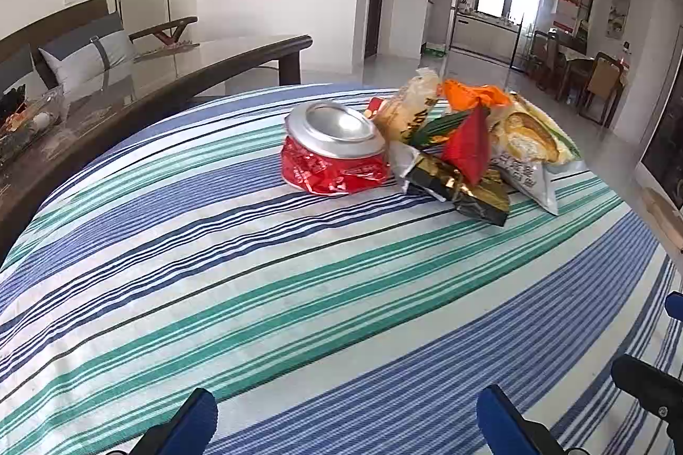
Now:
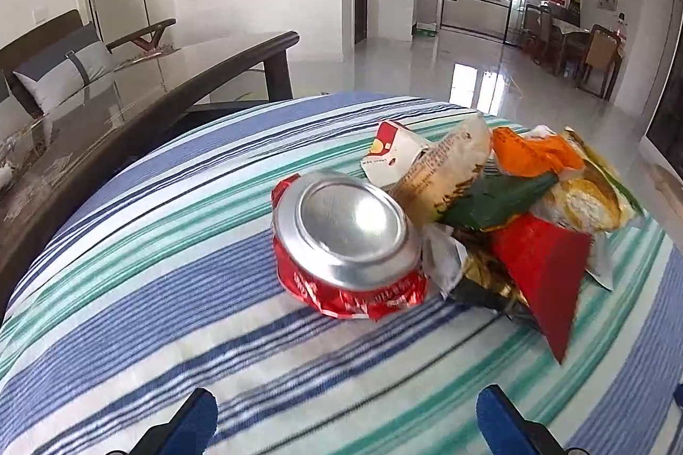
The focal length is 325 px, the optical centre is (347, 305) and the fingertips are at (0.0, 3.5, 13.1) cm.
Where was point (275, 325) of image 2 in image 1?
[276, 200]
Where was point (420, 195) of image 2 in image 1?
[390, 125]
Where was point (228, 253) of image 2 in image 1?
[243, 165]
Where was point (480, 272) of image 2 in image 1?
[429, 165]
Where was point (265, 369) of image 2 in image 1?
[264, 222]
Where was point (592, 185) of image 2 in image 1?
[531, 131]
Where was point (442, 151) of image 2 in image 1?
[404, 90]
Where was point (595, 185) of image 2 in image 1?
[534, 132]
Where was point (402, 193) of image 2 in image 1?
[377, 124]
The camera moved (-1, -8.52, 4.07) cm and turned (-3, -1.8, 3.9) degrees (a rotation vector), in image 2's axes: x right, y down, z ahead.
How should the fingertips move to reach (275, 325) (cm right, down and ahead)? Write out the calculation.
Match in image 1: (276, 200)
Lens distortion: small
With the camera's turn undone = (276, 200) rotated by (3, 1.8, -3.9) degrees = (278, 186)
Parallax in y = 186 - 325 = -139 px
Pixels from centre = 186 - 305 = -119 px
Depth = (focal length * move down - pixels from centre * move ahead) / parallax = (325 * (-8.52) - (-119) * 4.07) / (-139) = (-2769 - (-484.33)) / (-139) = -2284.67 / (-139) = 16.4 cm
Right of the camera = (x - centre x) * depth / focal length = (275 - 347) * 16.4 / 325 = -3.6 cm
Down from the camera = (y - centre y) * depth / focal length = (325 - 305) * 16.4 / 325 = 1.0 cm
Offset = (right, down, depth) - fingertips = (-3.6, 1.0, 16.4) - (0.0, 3.5, 13.1) = (-3.6, -2.5, 3.3) cm
Between the fingers? no
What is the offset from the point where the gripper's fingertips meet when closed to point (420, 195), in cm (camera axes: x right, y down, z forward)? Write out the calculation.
Match in image 1: (390, 125)
Lens distortion: too large to triangulate
Depth by eye ~ 15.2 cm
Right of the camera ~ 3.6 cm
Down from the camera ~ -5.4 cm
Offset = (right, down, depth) - fingertips = (3.6, -5.4, 15.2) - (0.0, 3.5, 13.1) = (3.6, -8.9, 2.1) cm
Between the fingers? no
